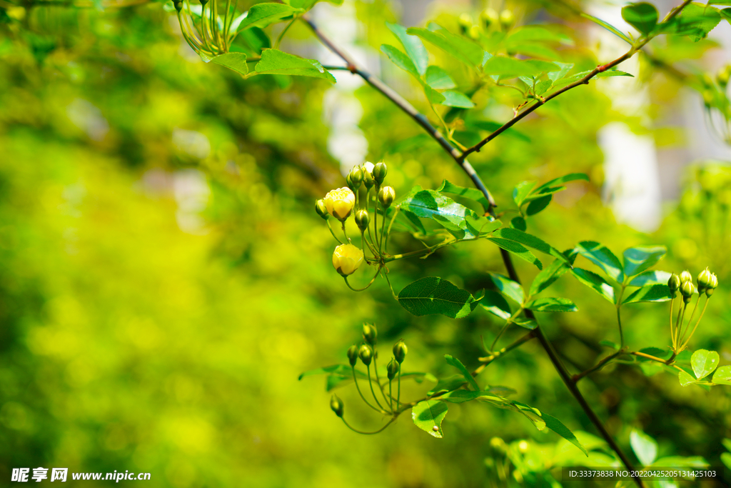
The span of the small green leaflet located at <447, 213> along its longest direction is 3.5 cm.
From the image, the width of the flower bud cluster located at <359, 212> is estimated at 2.8 cm.
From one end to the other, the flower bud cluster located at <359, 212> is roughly 4.6 cm.
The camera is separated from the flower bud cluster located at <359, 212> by 19.8 cm.
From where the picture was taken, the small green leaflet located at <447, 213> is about 19.7 cm away.
